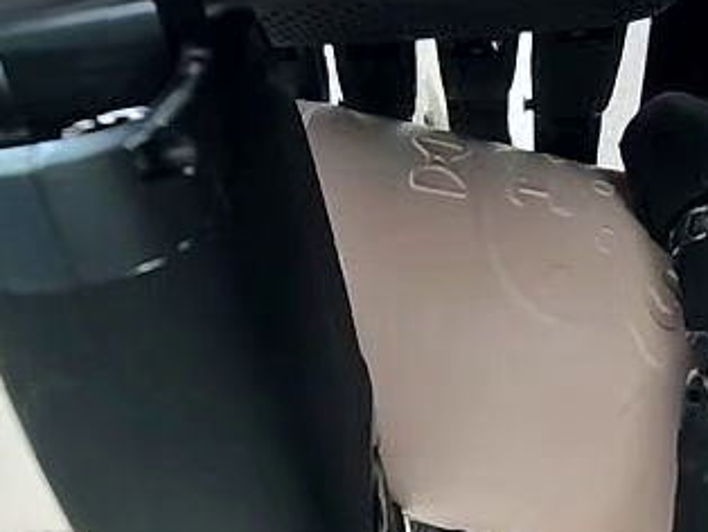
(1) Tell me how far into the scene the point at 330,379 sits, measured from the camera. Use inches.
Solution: 3.0
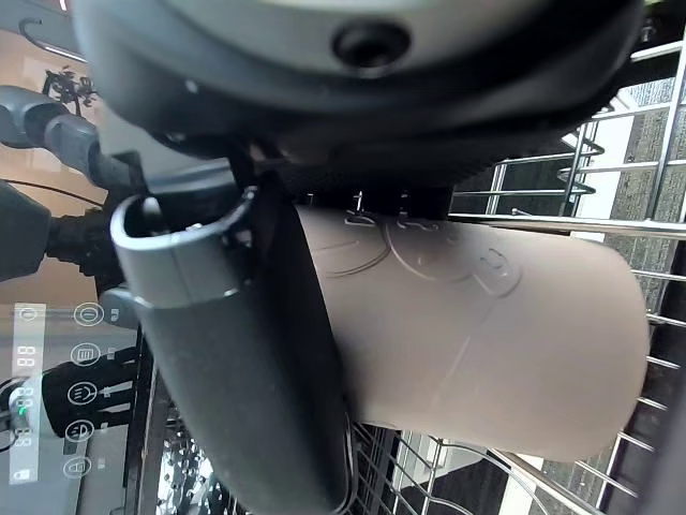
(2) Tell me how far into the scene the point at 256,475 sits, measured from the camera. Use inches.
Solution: 2.9
